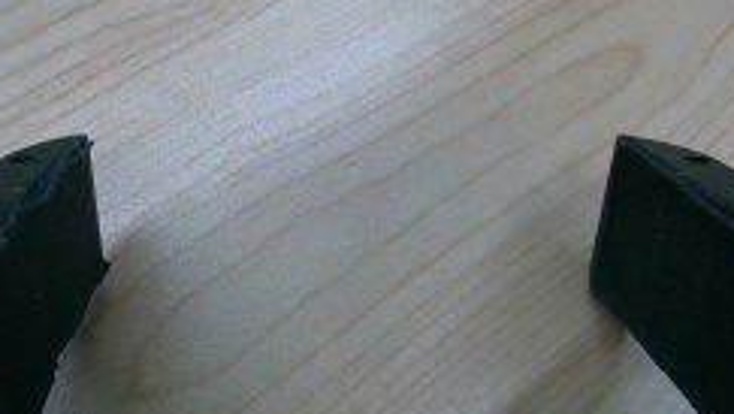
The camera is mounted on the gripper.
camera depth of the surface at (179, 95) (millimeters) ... 112
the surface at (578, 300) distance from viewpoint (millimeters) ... 104
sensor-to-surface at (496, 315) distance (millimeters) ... 102
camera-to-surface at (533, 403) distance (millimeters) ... 97
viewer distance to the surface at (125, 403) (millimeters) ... 91
